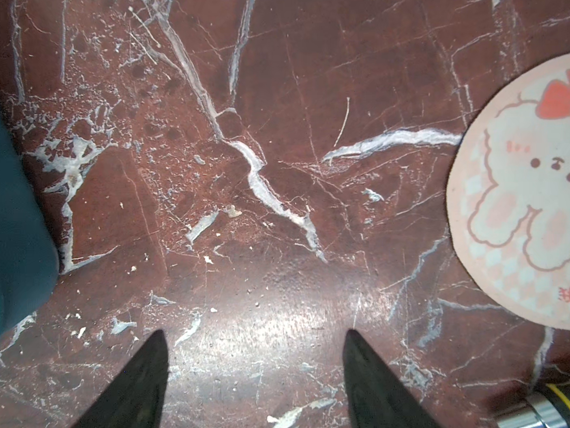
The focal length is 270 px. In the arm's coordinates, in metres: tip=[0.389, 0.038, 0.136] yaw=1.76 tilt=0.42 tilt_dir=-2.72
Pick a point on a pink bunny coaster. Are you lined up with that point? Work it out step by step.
Pink bunny coaster: pixel (547, 189)
Going straight down, the gripper lands at: (270, 248)
Offset right in the picture ≈ 0.192 m
Offset up in the picture ≈ 0.045 m
Picture right, in the arm's axes = (cos(yaw), sin(yaw)) = (cos(1.76), sin(1.76)) = (-0.188, 0.982)
Picture up, in the arm's axes = (-sin(yaw), cos(yaw)) = (-0.982, -0.188)
Move = offset right * picture right + offset up * picture up = 0.192 * (-0.188, 0.982) + 0.045 * (-0.982, -0.188) = (-0.080, 0.180) m
Goal = tip + move = (0.389, 0.038) + (-0.080, 0.180) = (0.309, 0.218) m
Distance to move = sqrt((-0.080)^2 + 0.180^2) = 0.197 m
Lined up (within 0.02 m)? 0.197 >= 0.02, so no
